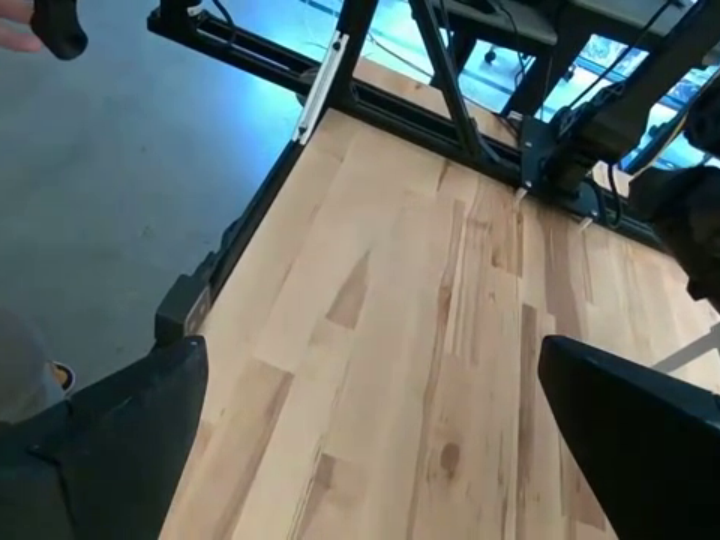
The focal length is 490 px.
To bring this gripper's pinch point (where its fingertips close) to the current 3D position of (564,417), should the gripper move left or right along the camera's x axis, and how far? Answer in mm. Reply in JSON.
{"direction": "right", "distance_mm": 36}

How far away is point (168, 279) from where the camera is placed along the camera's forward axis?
4.664 ft

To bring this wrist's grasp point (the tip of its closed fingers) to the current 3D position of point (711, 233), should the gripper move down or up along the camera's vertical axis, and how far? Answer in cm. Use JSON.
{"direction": "up", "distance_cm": 4.0}

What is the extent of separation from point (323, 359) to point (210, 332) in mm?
106

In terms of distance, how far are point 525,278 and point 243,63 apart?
0.50 m

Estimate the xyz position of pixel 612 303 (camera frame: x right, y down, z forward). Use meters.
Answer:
(0.327, 0.044, 0.643)

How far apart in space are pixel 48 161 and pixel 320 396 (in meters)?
1.55

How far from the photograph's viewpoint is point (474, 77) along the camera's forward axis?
2.74 m

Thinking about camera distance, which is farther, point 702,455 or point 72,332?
point 72,332

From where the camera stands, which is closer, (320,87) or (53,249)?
(320,87)

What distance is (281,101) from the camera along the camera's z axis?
214.5 cm

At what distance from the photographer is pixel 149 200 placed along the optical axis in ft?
5.16

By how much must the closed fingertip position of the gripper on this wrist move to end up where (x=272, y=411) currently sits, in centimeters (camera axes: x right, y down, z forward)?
(-8.0, 10.1, 29.6)

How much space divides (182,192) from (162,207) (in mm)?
97

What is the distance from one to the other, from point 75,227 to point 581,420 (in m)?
1.61

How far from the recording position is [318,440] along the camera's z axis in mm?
404

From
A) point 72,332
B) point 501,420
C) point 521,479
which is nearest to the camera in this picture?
point 521,479

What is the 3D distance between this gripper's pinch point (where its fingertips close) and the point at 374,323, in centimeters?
39.0

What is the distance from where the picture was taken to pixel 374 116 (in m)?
0.71

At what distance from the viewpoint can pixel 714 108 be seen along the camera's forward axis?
0.32m

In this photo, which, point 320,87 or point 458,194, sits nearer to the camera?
point 320,87

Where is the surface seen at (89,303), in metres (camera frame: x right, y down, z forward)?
(-0.748, 0.093, 1.299)

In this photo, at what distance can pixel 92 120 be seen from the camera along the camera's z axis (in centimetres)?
169.7

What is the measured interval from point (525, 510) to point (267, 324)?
11.09 inches

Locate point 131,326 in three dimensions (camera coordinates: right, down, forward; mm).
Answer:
(-630, 155, 1302)

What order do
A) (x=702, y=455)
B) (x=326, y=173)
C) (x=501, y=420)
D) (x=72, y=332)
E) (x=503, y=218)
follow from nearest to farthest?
(x=702, y=455) < (x=501, y=420) < (x=326, y=173) < (x=503, y=218) < (x=72, y=332)

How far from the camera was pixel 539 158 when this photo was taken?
0.76 metres
